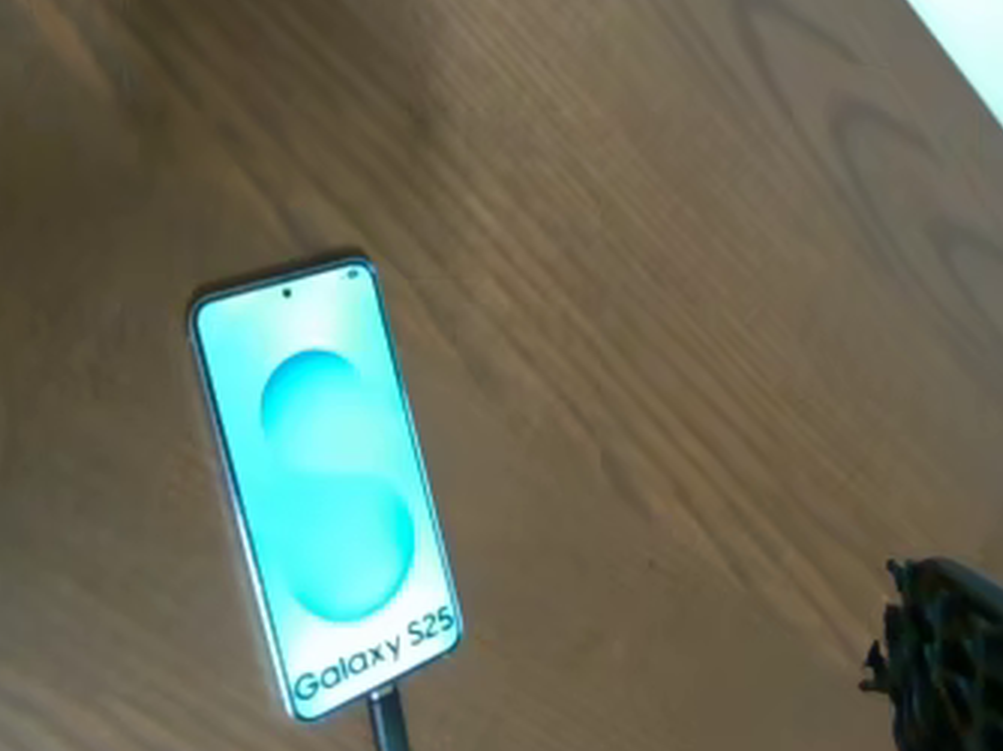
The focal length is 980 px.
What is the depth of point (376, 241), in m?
0.362
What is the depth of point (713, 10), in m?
0.474
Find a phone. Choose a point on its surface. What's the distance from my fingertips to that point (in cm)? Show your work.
Where the fingertips would meet: pixel (406, 614), depth ≈ 9.5 cm
Phone: pixel (337, 527), depth ≈ 33.4 cm
Forward = object depth − fingertip depth = 33.4 − 9.5 = 23.9 cm
Right of the fingertips ≈ -2.6 cm
Down from the fingertips ≈ 5.5 cm
Total distance = √(forward² + right² + down²) = √(23.9² + (-2.6)² + 5.5²) = 24.7 cm
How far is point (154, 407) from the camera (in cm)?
31.3
